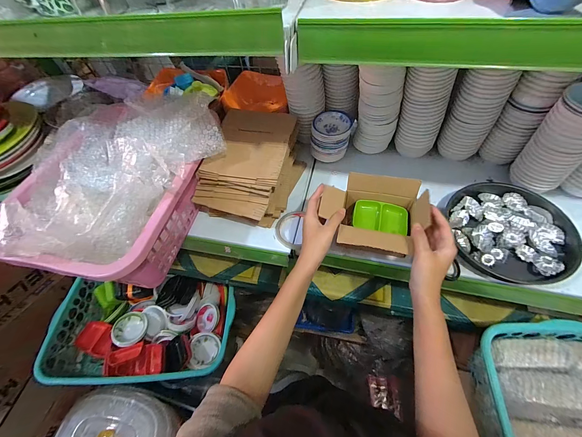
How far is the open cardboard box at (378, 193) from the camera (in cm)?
48.3
